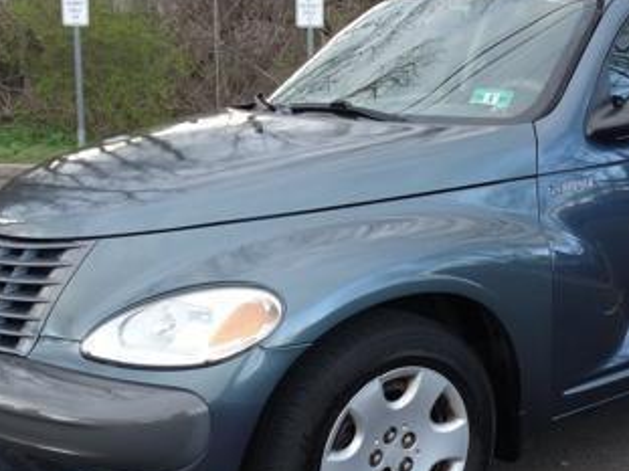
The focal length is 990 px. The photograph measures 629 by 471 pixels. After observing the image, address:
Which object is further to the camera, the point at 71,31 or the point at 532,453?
the point at 71,31

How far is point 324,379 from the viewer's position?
2517 millimetres

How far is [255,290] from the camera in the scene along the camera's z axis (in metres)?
2.49

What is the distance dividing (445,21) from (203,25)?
12.0 meters

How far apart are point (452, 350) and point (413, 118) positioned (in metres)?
0.84

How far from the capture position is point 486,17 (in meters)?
3.57

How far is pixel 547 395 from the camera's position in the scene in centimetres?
300

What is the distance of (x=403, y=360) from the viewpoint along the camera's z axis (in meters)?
2.66

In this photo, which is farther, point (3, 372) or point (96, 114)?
point (96, 114)

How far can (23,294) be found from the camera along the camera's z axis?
272 centimetres

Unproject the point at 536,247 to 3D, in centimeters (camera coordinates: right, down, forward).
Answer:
(65, 4, 288)

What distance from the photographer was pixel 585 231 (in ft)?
9.85

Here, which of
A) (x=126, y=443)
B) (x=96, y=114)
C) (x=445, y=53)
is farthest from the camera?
(x=96, y=114)

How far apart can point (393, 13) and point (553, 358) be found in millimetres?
1746

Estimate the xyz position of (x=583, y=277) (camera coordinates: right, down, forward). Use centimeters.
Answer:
(82, 13, 298)

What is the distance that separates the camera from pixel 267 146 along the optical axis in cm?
302

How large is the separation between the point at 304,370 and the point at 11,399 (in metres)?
0.72

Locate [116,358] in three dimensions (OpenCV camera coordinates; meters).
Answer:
(-0.48, 0.30, 2.47)

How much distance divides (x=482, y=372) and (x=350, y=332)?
0.49 metres

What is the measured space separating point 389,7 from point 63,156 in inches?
61.4

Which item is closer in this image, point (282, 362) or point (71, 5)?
point (282, 362)

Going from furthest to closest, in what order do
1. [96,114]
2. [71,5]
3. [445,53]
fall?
[96,114] → [71,5] → [445,53]

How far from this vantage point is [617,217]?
3.08 meters
